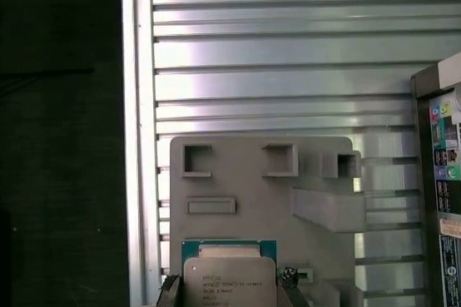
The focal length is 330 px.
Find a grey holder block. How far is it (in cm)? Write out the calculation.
Location: (339, 213)
Edge pixels: (327, 228), (329, 192)
Span in the image = sqrt((329 - 327)^2 + (228 - 192)^2) = 36 px
True span: about 2.8 cm
Distance from the camera = focal length * true span / span in the image = 330 * 2.8 / 36 = 25.7 cm
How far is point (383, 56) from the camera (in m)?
0.405
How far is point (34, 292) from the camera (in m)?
1.201
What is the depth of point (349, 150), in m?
0.395
